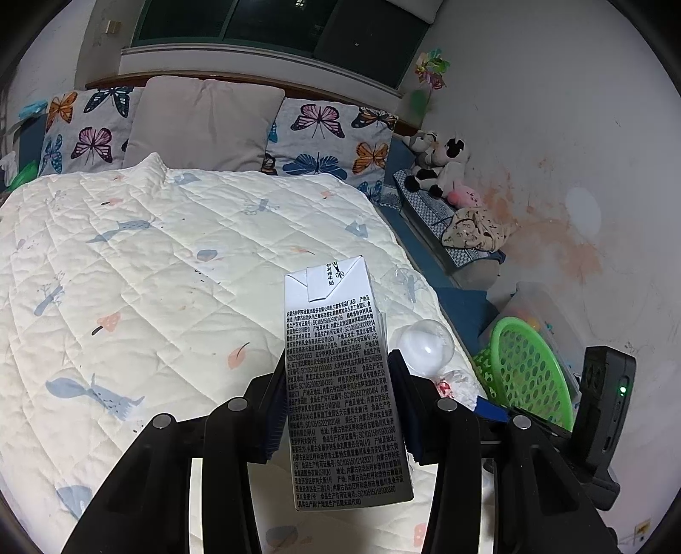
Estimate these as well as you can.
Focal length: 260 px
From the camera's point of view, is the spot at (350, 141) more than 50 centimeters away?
Yes.
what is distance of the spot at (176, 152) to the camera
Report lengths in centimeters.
About 71.7 centimeters.
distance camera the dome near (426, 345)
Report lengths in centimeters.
About 27.1 centimeters.
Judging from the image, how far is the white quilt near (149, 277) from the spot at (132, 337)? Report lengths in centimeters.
About 6.8 centimeters.
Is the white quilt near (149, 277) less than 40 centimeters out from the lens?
Yes.
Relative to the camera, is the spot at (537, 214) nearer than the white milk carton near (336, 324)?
No.
